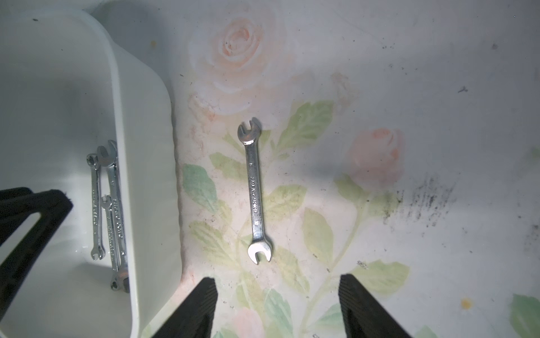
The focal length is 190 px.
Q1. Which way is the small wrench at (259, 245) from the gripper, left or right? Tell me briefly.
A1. Easy: left.

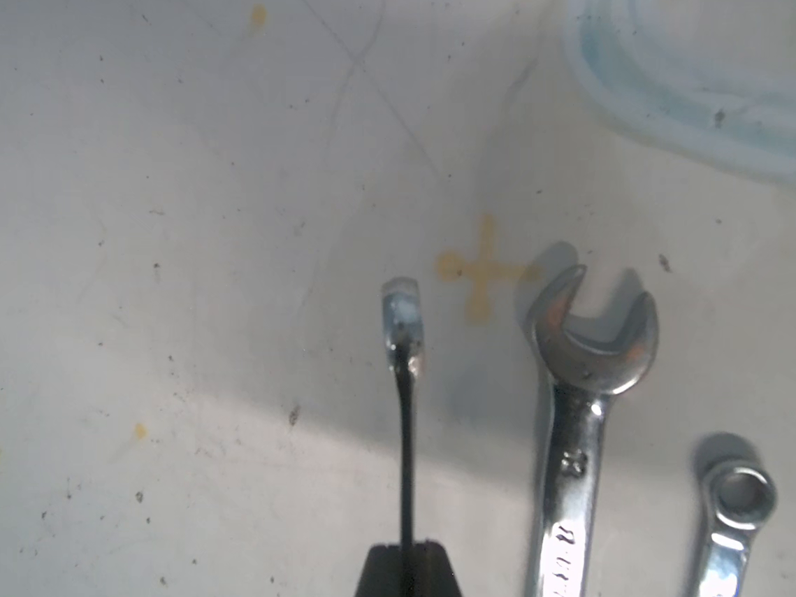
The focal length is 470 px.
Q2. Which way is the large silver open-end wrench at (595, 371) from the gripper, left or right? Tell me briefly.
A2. Easy: right.

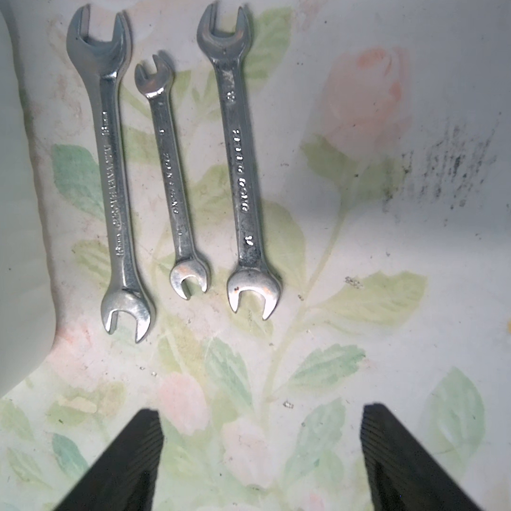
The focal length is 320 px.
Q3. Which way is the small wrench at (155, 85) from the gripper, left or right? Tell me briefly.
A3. Easy: left.

